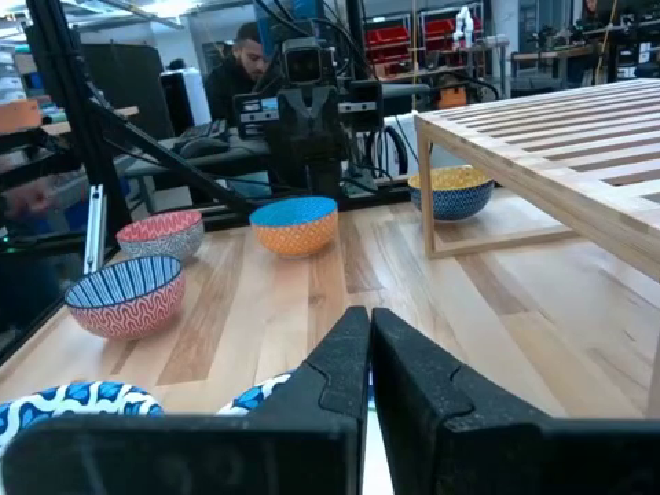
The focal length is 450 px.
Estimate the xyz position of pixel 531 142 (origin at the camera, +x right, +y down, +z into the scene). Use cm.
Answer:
(13.4, -7.0, 29.8)

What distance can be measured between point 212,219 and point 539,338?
0.576 meters

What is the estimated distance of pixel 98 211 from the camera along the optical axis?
719 mm

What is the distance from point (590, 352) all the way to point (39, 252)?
853mm

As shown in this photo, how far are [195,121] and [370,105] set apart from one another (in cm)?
134.3

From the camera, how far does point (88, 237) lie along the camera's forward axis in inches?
27.69

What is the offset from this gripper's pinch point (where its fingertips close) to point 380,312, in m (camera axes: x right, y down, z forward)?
(0.001, -0.004, -0.008)

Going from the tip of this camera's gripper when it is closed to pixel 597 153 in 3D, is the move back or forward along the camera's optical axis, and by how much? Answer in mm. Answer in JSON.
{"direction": "forward", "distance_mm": 144}

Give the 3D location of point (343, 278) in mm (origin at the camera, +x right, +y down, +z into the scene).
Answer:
(16, 37, 537)

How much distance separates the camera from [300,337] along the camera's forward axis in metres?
0.435

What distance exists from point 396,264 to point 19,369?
425 mm

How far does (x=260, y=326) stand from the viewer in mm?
465

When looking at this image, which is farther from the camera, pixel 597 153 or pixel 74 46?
pixel 74 46

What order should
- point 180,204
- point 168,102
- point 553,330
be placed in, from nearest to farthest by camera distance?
point 553,330 < point 180,204 < point 168,102

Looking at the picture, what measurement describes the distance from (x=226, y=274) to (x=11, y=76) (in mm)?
2425

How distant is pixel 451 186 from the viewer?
2.282 feet

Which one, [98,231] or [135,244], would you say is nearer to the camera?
[135,244]

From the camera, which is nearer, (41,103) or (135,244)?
(135,244)

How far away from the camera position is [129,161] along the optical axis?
78.7 centimetres

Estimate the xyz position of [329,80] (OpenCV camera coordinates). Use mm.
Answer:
(-1, -217, 583)

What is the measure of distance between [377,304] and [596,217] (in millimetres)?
304

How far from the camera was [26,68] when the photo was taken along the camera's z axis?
2534 millimetres

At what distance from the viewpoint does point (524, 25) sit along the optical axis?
429.8 centimetres

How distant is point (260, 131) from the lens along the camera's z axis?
0.583 m

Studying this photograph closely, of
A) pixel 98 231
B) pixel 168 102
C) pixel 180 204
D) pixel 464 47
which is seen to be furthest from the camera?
pixel 464 47

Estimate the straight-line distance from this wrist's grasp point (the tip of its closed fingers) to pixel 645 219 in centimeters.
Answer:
11.4

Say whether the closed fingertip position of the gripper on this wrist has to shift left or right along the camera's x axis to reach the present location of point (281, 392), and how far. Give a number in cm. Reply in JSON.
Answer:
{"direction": "left", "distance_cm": 1.7}
